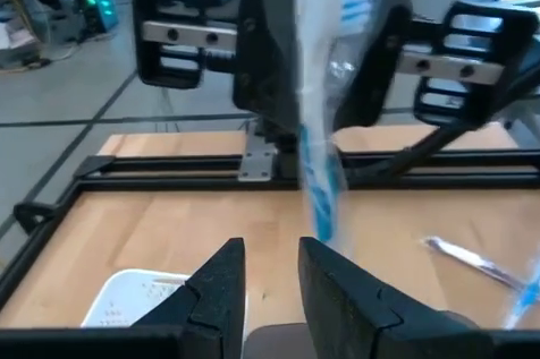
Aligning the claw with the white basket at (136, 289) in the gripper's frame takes 11.3 cm left and 17.7 cm down.
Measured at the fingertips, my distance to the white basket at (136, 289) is 30.8 cm.
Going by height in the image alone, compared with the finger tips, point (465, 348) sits lower.
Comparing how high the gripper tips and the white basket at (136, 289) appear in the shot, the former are higher.
